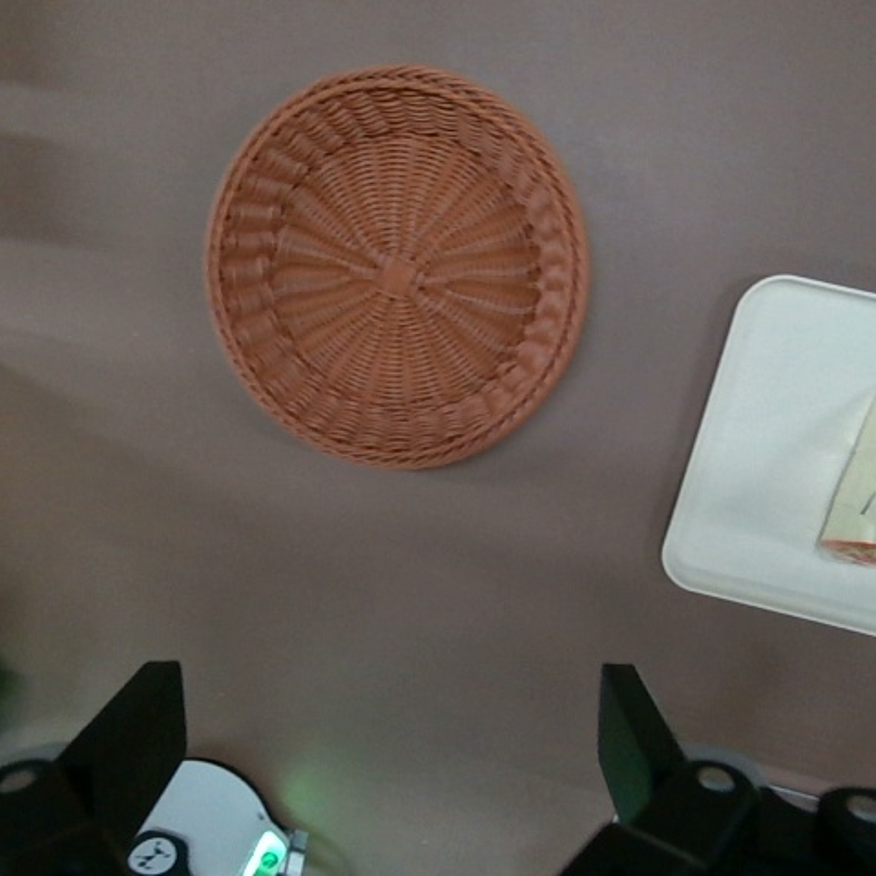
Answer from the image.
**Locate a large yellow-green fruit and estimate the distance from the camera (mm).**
Not in this picture.

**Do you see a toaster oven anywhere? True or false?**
False.

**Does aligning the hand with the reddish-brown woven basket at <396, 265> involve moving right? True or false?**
False.

